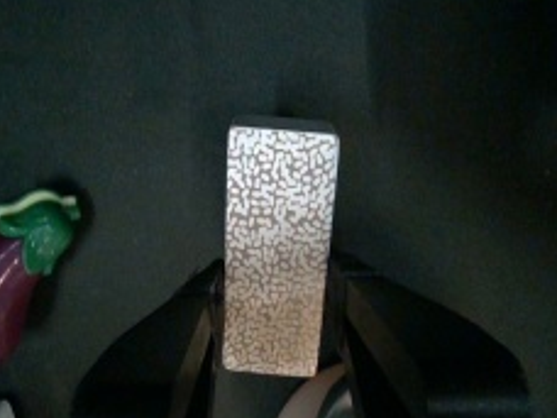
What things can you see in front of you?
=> I can see a speckled silvery block, part of a purple and green toy-like eggplant, a partly hidden rounded object at the bottom, and dark gripper fingers.
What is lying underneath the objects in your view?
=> A dark, cloth-like surface
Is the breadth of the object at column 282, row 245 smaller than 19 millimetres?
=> Nope
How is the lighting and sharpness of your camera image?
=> The image is dim and somewhat soft, with the edges of the scene falling into darkness.
